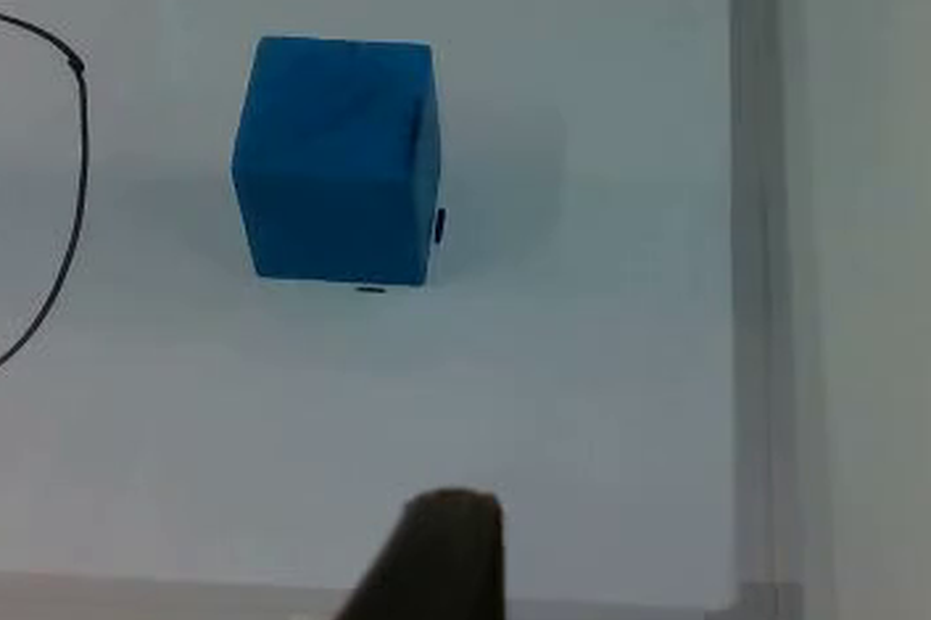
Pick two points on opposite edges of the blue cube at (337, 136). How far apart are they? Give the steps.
Actual span ≈ 6.9 cm
Opposite edges: (337, 40), (337, 283)
Apparent span = 283 - 40 = 243 px
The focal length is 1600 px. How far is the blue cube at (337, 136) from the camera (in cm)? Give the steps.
Distance from the camera = focal length × actual span / apparent span = 1600 × 6.9 / 243 = 45.4 cm
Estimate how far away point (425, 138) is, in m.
0.449
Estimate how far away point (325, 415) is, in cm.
43.5
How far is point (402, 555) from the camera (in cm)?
10.3
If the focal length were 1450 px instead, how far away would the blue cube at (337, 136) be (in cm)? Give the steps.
Distance from the camera = focal length × actual span / apparent span = 1450 × 6.9 / 243 = 41.2 cm
